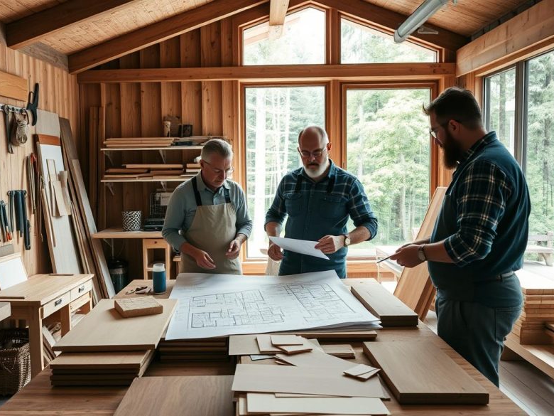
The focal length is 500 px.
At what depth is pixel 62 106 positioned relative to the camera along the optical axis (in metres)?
5.21

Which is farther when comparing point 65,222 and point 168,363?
point 65,222

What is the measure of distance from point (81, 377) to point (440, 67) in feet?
17.8

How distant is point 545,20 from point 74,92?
15.2ft

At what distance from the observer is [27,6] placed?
3.89m

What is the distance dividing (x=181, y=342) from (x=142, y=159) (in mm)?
4407

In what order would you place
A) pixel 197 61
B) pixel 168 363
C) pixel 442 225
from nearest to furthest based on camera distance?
pixel 168 363 < pixel 442 225 < pixel 197 61

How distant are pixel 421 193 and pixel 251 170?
2.04 metres

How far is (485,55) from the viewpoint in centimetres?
507

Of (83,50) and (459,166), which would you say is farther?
(83,50)

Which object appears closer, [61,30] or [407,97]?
[61,30]

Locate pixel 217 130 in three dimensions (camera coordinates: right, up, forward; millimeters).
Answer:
(-691, 899, 5753)

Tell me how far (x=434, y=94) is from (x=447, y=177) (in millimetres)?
994

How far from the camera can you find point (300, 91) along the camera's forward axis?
19.4 ft

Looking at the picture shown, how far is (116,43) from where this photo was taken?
527cm

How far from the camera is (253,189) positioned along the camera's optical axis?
5963 mm

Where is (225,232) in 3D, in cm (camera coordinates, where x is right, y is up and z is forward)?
(-31, -14, 298)

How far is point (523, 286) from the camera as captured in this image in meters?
3.80

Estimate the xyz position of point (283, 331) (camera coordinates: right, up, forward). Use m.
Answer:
(0.02, -0.41, 1.68)

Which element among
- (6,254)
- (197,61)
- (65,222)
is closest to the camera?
(6,254)

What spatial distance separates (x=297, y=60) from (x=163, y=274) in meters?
4.16

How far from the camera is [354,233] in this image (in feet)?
9.06

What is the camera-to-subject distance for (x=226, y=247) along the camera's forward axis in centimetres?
296
